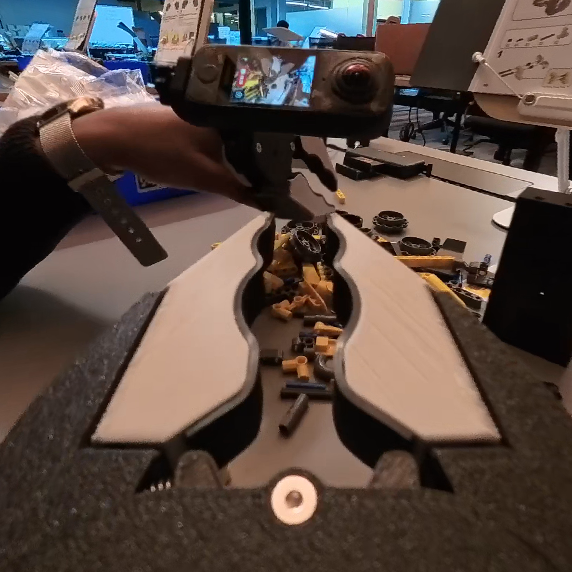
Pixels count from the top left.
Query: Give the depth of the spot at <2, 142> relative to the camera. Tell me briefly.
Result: Somewhere near 0.279 m.
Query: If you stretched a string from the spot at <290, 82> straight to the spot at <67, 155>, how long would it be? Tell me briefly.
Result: 0.173 m
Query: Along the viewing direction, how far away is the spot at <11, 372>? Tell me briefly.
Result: Somewhere near 0.256 m.
